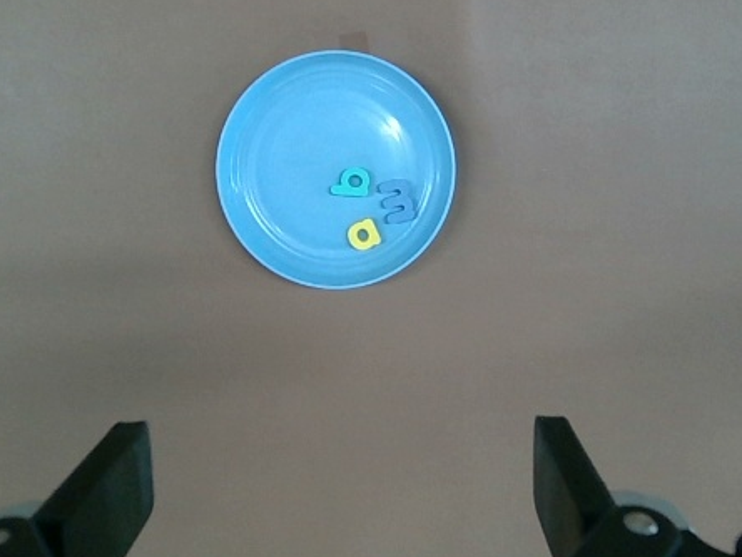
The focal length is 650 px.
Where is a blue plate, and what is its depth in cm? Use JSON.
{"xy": [326, 121], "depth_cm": 55.3}
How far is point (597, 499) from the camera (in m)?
0.11
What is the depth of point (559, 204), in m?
0.57
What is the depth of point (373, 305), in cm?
57.0
